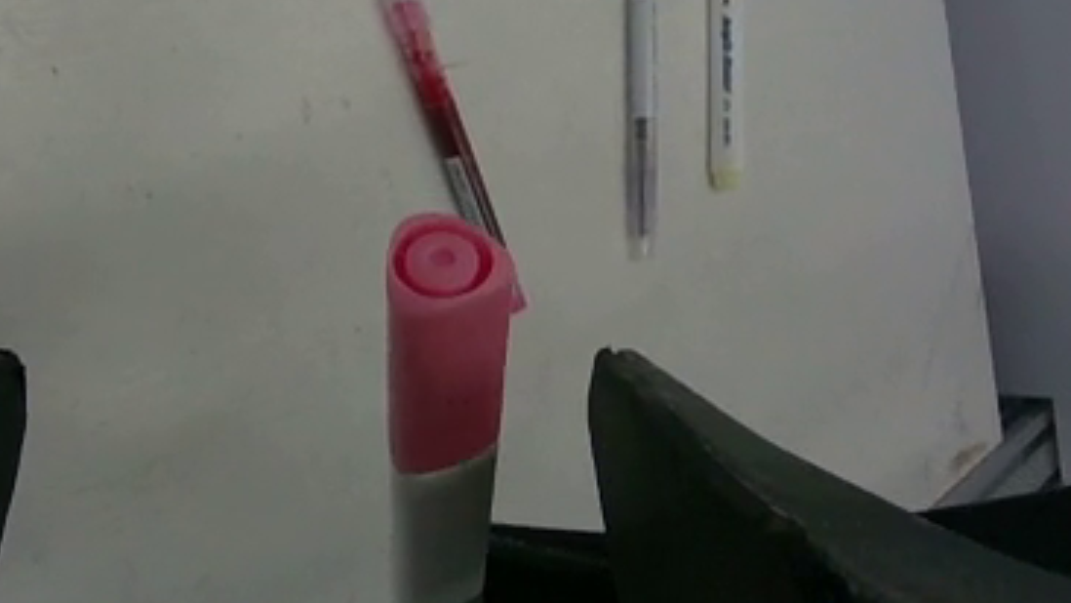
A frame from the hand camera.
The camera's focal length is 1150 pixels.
(1) The small pink-red pen cap — how wide is it in reality? Answer in a sentence.
Solution: It measures about 1.2 cm.
